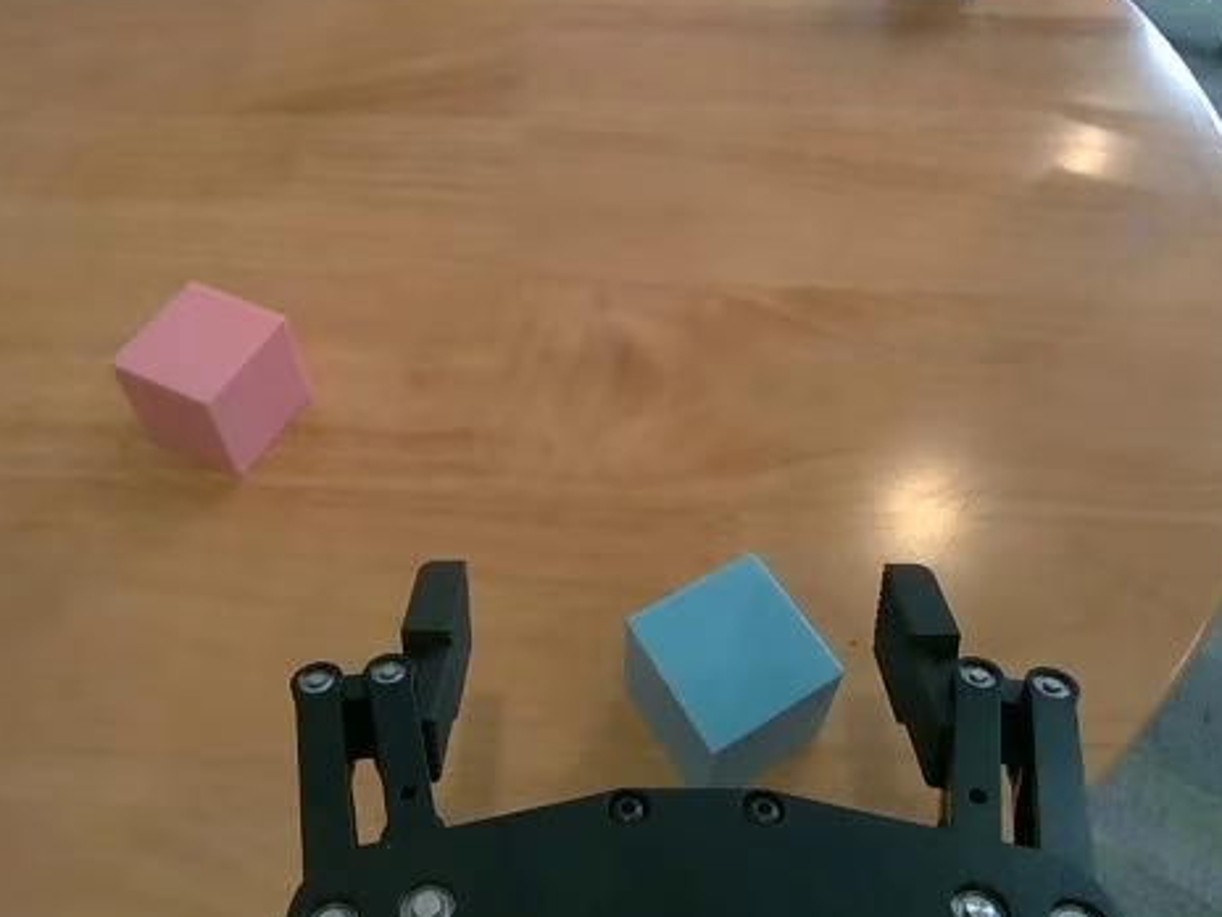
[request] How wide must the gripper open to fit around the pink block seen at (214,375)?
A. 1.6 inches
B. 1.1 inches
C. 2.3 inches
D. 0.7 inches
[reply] A. 1.6 inches
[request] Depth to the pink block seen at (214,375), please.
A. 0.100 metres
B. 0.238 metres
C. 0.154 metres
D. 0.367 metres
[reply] B. 0.238 metres
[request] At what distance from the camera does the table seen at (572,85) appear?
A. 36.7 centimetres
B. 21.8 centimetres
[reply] A. 36.7 centimetres
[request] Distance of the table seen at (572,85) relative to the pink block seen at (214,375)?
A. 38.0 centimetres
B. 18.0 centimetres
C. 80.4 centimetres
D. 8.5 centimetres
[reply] B. 18.0 centimetres
